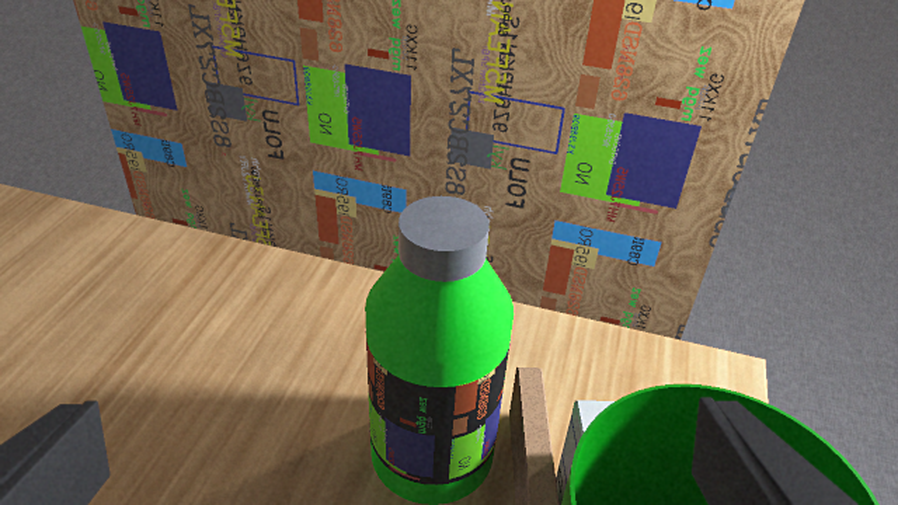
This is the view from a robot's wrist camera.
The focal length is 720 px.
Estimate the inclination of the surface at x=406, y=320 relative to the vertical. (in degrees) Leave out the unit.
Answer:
29
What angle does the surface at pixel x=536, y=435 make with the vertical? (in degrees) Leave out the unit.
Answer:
90
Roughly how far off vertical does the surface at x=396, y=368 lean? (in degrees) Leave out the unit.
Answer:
0
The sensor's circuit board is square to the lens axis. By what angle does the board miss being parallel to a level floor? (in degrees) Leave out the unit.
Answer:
50
